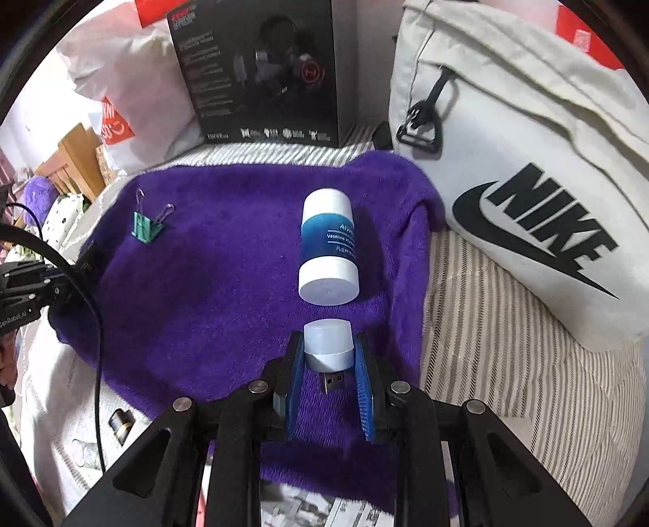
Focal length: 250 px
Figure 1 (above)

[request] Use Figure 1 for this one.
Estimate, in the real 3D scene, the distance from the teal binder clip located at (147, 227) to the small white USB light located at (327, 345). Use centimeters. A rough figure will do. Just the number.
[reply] 22
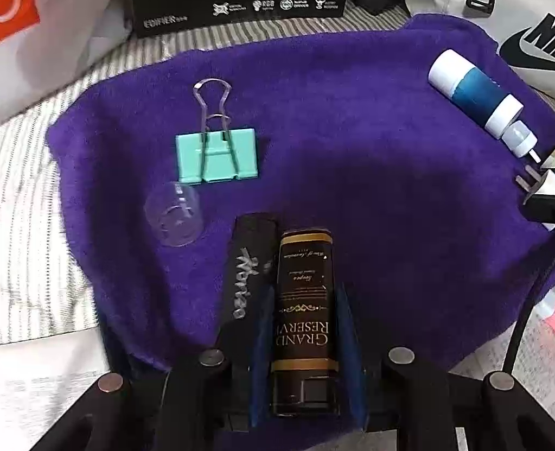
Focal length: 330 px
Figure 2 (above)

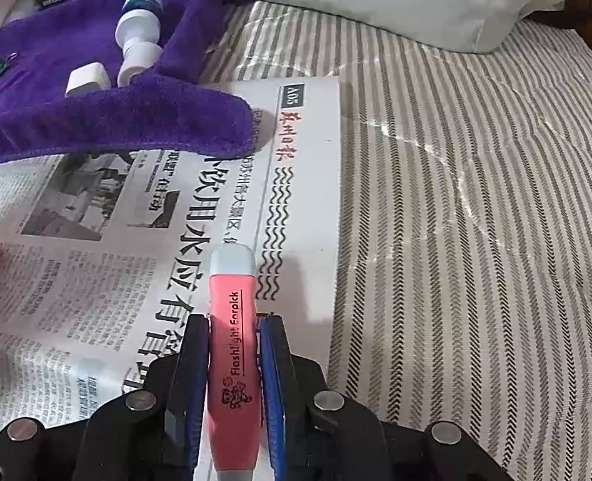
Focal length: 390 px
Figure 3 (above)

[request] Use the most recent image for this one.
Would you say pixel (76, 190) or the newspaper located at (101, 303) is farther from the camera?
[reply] pixel (76, 190)
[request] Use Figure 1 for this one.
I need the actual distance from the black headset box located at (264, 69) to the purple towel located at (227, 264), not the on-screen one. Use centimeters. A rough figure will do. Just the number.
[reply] 21
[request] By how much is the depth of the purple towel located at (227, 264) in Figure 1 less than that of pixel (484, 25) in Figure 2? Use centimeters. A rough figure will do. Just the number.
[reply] 4
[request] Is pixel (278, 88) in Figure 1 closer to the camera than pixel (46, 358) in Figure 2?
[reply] no
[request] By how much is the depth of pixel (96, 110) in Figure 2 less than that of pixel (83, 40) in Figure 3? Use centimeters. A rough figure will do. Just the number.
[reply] 13
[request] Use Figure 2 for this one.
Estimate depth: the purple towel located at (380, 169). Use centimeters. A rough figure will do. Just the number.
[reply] 19
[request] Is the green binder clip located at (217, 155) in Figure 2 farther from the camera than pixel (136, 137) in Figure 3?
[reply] no
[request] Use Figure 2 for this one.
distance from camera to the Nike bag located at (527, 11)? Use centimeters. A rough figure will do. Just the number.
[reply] 20
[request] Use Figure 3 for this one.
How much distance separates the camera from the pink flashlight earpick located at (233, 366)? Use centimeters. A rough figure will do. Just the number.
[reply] 11
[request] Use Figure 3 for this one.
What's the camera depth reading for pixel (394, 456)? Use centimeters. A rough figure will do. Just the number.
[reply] 7
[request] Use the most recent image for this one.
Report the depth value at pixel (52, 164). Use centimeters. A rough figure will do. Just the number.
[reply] 21
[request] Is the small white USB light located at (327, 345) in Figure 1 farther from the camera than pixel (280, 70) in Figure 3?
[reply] no
